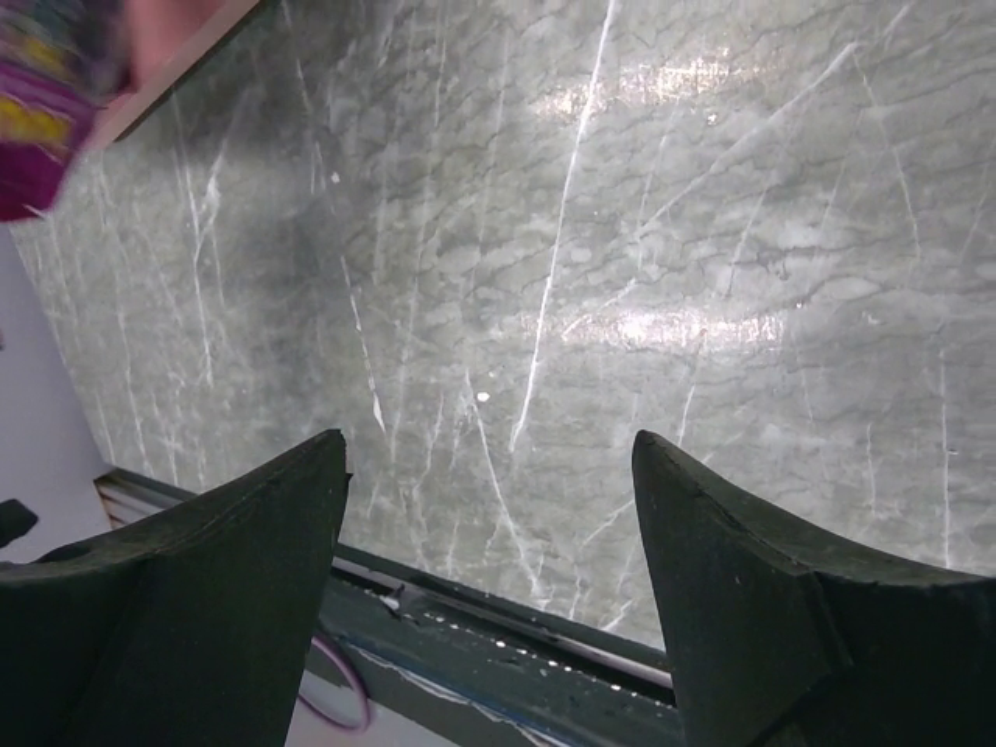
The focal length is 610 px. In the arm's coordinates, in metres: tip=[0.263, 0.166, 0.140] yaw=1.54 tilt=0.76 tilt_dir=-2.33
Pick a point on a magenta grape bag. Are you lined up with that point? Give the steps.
Magenta grape bag: at (64, 55)
Going straight down, the gripper lands at: (685, 314)
Offset right in the picture: about -0.185 m
Offset up in the picture: about 0.095 m
Picture right, in the arm's axes = (cos(yaw), sin(yaw)) = (cos(1.54), sin(1.54)) = (0.031, 1.000)
Picture up, in the arm's axes = (-sin(yaw), cos(yaw)) = (-1.000, 0.031)
Move = offset right * picture right + offset up * picture up = -0.185 * (0.031, 1.000) + 0.095 * (-1.000, 0.031) = (-0.101, -0.182) m
Goal = tip + move = (0.263, 0.166) + (-0.101, -0.182) = (0.162, -0.016) m
Distance to move = sqrt((-0.101)^2 + (-0.182)^2) = 0.208 m
Lined up (within 0.02 m)? 0.208 >= 0.02, so no
